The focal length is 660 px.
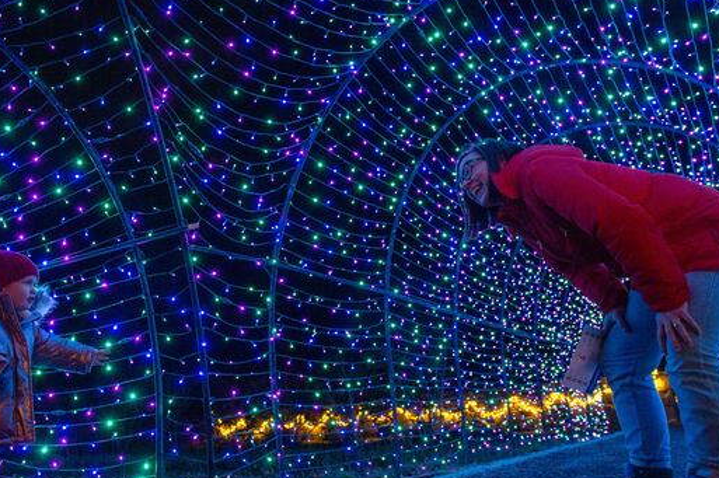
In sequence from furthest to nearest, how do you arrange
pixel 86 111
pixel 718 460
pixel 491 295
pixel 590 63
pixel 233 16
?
pixel 491 295
pixel 590 63
pixel 233 16
pixel 86 111
pixel 718 460

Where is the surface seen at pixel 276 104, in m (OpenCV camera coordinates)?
(-0.68, -1.10, 5.35)

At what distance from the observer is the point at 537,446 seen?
10.4 m

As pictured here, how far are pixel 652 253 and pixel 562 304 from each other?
1109 cm

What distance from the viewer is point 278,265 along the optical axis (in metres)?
4.40

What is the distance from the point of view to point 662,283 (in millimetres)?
2369

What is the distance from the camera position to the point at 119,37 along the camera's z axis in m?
3.26

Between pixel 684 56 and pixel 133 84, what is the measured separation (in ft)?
17.5

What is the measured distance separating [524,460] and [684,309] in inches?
190

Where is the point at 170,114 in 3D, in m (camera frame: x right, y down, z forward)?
(-1.03, -0.68, 3.49)

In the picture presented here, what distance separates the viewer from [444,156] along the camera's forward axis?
7.24 metres

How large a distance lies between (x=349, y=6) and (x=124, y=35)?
5.78ft

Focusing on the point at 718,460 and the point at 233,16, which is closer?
the point at 718,460

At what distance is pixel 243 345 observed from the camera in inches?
487

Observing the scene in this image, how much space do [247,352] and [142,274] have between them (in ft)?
33.4

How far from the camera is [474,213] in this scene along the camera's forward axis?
3186mm

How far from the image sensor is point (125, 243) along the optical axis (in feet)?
12.6

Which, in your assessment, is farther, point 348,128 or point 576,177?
point 348,128

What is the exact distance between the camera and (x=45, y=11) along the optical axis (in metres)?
3.59

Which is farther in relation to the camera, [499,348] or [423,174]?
[499,348]

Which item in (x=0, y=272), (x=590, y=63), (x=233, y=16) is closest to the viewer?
(x=0, y=272)

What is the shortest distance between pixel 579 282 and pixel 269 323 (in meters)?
2.21

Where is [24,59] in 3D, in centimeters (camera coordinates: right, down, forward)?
(-202, -108, 376)
